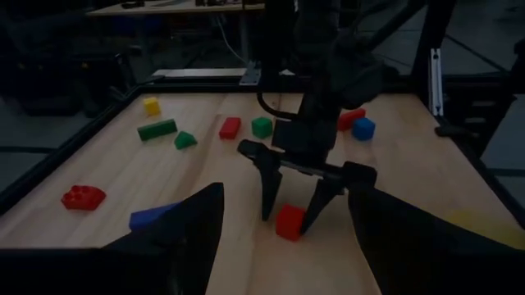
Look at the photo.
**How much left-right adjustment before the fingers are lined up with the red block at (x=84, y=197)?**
Just about 11.0 inches left.

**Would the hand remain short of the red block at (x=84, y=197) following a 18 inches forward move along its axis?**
no

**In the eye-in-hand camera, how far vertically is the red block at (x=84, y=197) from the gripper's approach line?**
A correction of 5.8 inches down.

